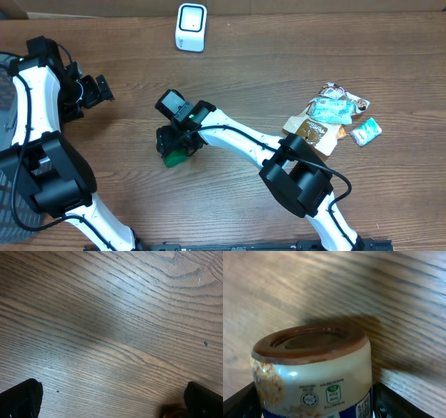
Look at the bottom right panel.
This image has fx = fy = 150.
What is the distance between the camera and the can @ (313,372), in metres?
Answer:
0.061 m
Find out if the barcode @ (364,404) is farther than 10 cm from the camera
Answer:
No
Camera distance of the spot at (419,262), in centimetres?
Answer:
8.9 cm
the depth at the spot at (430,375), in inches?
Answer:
4.1 in
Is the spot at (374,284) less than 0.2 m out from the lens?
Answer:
Yes
